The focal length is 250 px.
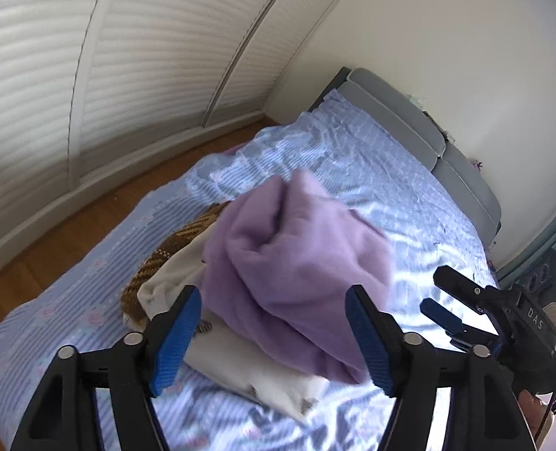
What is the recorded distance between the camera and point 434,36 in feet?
4.304

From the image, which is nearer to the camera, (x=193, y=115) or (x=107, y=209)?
(x=107, y=209)

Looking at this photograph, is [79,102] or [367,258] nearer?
[367,258]

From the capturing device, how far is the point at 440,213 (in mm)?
1198

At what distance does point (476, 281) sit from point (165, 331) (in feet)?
4.338

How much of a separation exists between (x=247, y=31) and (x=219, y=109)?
53.4cm

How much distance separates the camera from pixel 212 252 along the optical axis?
0.547 feet

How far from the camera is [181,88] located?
0.950 metres

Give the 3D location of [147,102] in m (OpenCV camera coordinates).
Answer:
(-0.509, -0.480, 0.814)

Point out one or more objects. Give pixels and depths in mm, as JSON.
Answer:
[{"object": "white garment", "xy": [251, 372], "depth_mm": 166}]

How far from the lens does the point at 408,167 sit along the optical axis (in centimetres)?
128.1

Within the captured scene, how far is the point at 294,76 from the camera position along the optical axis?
1877 millimetres

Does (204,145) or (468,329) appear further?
(204,145)

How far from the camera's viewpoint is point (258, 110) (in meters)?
2.003

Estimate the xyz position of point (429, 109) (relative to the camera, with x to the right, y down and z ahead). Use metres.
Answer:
(1.239, -0.939, 1.644)

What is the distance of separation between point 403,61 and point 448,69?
40.6 centimetres

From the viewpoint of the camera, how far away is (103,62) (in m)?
0.476
